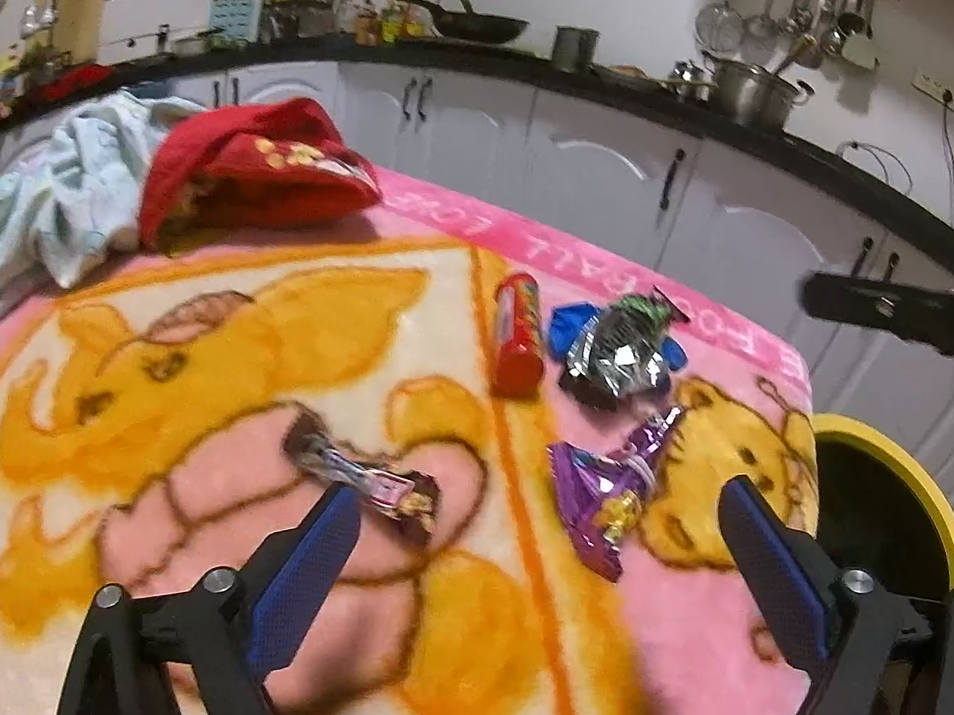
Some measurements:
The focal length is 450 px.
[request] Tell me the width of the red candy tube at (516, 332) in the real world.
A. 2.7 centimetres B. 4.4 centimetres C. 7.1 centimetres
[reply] A
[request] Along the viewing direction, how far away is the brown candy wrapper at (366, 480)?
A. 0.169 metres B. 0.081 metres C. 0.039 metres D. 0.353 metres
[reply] A
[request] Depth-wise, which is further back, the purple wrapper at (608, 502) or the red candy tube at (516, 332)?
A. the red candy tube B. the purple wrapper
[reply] A
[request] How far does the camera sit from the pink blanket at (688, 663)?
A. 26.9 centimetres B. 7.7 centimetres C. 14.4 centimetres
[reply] C
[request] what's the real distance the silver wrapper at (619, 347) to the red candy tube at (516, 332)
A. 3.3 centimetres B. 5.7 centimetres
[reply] B
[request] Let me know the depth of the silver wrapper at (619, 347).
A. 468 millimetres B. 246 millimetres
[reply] B
